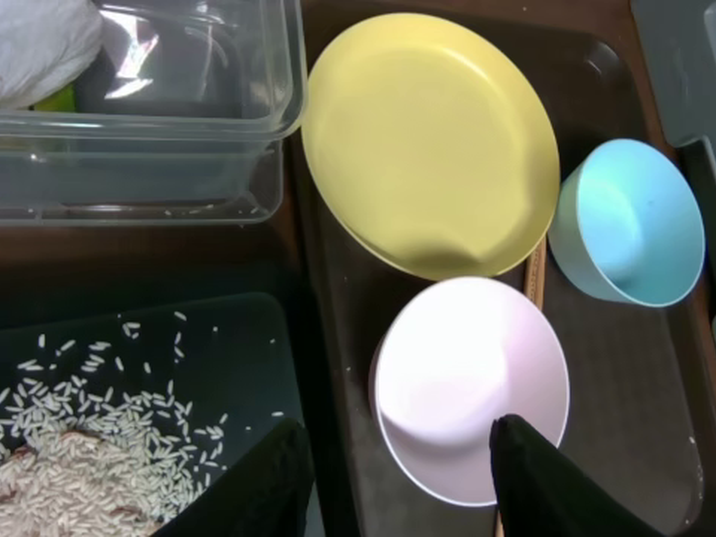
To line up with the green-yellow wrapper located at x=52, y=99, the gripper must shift left.
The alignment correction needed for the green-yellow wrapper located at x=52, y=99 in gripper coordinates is 17.2 centimetres left and 4.3 centimetres up.
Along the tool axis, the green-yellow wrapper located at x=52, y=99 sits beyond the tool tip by 18.3 centimetres.
